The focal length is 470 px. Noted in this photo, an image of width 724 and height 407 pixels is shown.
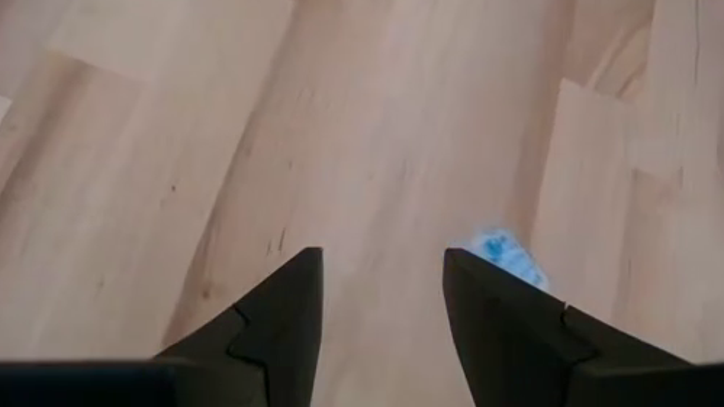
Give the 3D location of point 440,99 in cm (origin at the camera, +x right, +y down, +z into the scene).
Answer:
(3.7, -5.0, 22.5)

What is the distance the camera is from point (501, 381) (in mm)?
78

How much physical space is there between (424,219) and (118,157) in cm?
13.3

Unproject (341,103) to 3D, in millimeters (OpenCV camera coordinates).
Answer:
(-10, -46, 214)

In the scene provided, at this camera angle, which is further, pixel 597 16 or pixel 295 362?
pixel 597 16

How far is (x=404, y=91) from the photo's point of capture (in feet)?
0.73

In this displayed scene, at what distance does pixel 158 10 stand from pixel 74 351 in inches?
5.82

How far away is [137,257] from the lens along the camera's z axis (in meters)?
0.18

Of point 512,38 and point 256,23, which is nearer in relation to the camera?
point 256,23

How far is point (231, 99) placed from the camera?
0.20m

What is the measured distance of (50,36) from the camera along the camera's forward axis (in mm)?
194

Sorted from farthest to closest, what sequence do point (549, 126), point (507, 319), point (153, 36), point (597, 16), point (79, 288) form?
point (597, 16)
point (549, 126)
point (153, 36)
point (79, 288)
point (507, 319)

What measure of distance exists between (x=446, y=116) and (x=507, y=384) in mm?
164

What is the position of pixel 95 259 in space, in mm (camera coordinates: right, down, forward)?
(-105, 22, 180)

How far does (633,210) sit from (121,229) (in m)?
0.23

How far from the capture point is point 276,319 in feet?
0.23

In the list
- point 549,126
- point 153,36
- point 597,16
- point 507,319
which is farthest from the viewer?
point 597,16

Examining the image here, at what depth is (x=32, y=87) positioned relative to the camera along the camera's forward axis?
18.8 centimetres

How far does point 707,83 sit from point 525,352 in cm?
26.6

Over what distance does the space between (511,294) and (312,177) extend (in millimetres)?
135

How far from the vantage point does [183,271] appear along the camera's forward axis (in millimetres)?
186

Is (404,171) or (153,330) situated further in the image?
(404,171)

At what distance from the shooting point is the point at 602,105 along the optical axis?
0.24 metres
